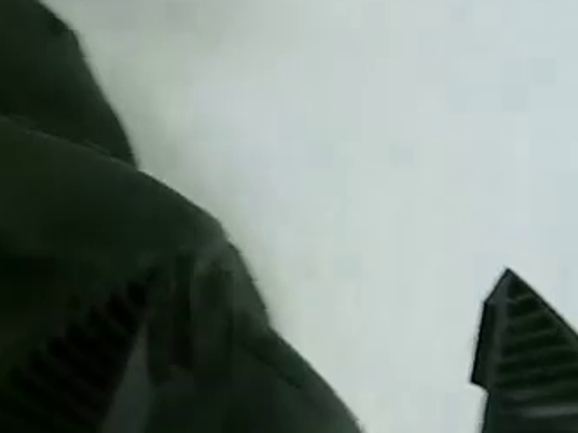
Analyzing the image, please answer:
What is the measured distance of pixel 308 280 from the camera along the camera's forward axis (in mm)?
218

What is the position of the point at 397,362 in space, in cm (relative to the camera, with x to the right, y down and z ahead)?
(2.9, 4.0, 22.3)

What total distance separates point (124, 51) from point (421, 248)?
0.097 meters

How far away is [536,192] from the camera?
0.228 meters

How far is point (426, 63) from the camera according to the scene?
0.221 m

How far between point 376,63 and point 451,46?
0.071 ft

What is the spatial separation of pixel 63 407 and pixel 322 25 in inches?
5.74

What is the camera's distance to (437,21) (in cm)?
22.1

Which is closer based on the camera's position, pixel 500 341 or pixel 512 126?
pixel 500 341

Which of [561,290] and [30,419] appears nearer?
[30,419]

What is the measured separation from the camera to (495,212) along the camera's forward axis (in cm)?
22.6

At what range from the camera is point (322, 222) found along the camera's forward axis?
0.714 feet

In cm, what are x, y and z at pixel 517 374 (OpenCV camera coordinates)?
(2.8, 2.0, 10.4)

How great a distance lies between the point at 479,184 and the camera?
225mm

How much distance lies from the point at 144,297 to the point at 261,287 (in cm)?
9.6

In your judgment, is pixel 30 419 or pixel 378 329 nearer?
pixel 30 419

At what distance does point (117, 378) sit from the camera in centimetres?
10.5

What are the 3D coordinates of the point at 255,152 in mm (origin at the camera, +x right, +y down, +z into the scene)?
(-9, -17, 214)

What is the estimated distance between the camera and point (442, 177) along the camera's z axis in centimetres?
22.3

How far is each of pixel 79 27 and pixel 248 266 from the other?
0.258ft
